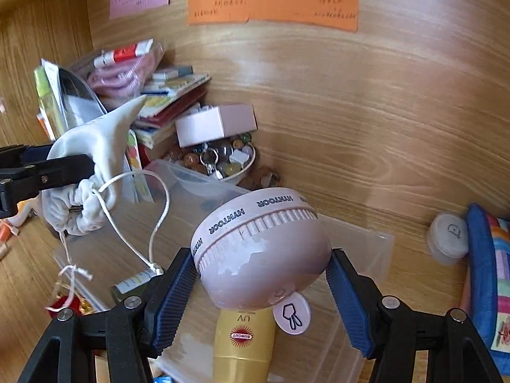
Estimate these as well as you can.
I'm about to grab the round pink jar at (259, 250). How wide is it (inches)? 2.2 inches
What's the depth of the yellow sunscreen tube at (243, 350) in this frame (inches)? 6.2 inches
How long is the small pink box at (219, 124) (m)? 0.098 metres
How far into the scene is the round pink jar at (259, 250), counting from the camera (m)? 0.086 metres
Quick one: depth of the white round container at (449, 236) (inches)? 9.0 inches
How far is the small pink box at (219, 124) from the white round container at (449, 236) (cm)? 29.7 centimetres
